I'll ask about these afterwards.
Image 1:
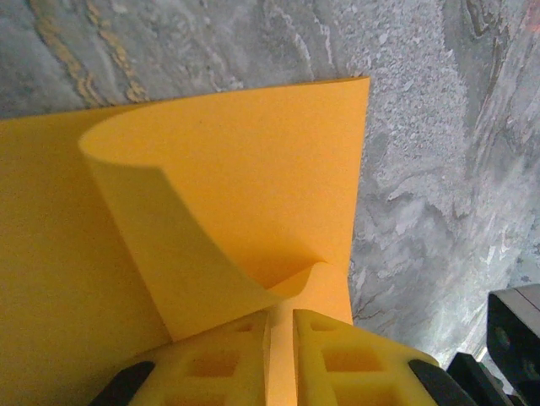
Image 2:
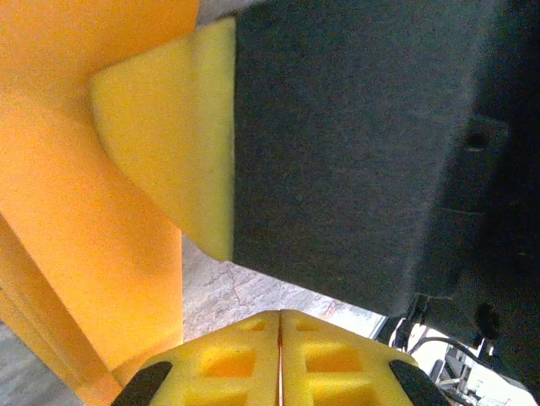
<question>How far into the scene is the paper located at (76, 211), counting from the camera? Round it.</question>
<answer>~7 centimetres</answer>
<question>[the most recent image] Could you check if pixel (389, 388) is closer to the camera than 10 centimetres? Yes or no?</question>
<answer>yes</answer>
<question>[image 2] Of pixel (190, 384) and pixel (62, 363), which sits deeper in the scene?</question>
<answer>pixel (62, 363)</answer>
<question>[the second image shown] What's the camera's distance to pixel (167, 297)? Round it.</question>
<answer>~10 centimetres</answer>
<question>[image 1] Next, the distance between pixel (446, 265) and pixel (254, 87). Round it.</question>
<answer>~20 centimetres</answer>
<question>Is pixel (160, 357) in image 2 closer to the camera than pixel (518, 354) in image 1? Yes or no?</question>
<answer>yes</answer>
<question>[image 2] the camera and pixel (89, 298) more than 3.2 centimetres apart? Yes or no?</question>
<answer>yes</answer>
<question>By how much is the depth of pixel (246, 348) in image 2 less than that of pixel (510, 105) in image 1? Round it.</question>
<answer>13 centimetres</answer>
